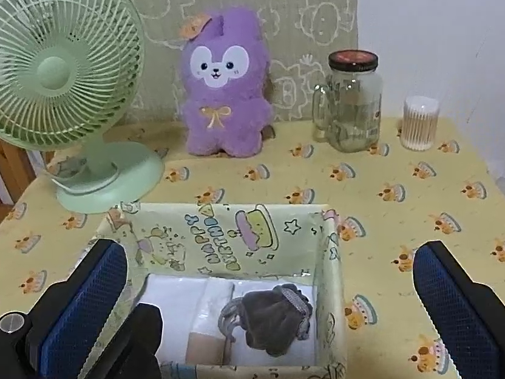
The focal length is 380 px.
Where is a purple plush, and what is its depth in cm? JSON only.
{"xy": [226, 112], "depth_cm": 53.6}
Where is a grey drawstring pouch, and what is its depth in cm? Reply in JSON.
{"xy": [273, 317], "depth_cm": 26.5}
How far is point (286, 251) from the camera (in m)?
0.315
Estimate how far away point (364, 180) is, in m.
0.490
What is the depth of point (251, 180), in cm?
51.1
